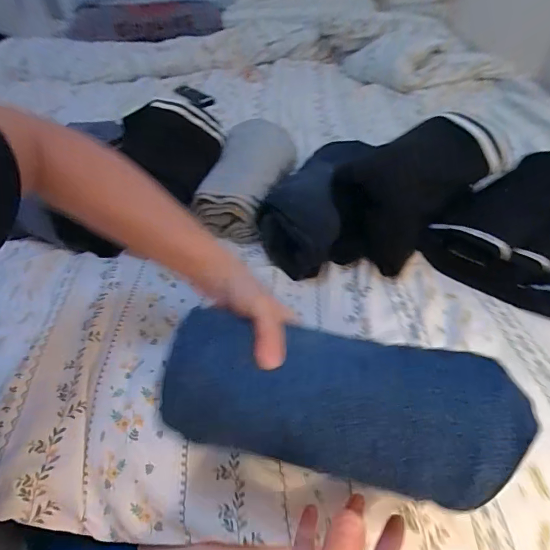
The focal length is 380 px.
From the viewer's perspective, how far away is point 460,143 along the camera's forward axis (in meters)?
0.497

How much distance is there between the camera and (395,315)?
1.491 ft

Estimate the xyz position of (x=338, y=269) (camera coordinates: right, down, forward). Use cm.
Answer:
(8.8, -0.8, 52.8)

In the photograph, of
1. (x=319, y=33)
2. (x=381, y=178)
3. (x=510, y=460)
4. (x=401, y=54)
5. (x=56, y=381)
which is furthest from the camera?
(x=319, y=33)

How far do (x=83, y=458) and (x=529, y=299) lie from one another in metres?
0.514

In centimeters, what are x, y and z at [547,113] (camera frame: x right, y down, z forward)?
(55.7, -33.1, 77.3)

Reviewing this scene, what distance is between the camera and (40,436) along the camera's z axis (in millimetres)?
358

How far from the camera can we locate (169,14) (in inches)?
58.21

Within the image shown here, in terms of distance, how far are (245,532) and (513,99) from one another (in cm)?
97.6

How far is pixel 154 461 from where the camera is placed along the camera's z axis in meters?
0.345

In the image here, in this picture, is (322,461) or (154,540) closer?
(322,461)

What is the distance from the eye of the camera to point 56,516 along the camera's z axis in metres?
0.337

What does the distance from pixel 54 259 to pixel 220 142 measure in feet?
1.070

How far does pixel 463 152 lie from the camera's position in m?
0.503

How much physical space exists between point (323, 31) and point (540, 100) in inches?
24.50

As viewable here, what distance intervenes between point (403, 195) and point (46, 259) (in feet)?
1.658

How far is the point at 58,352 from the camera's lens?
42.7 centimetres

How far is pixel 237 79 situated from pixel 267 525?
3.872 ft

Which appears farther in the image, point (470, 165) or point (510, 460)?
point (470, 165)

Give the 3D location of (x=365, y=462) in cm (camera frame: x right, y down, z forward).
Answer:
(5.9, 12.2, 24.6)

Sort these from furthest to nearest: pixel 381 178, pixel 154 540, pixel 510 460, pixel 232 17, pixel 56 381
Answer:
pixel 232 17 → pixel 381 178 → pixel 56 381 → pixel 154 540 → pixel 510 460

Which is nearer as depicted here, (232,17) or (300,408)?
(300,408)

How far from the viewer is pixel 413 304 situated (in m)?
0.458
